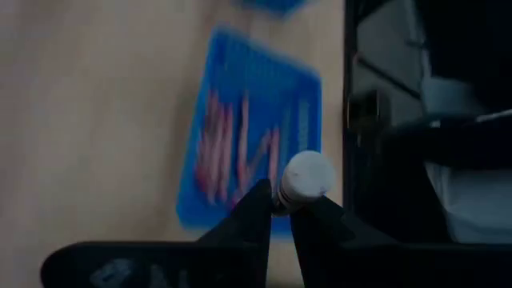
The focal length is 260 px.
To bring the fingertips to the small pale crayon @ x=306, y=178, the gripper must move 0.4 centimeters right, 2.2 centimeters up and 3.1 centimeters back.
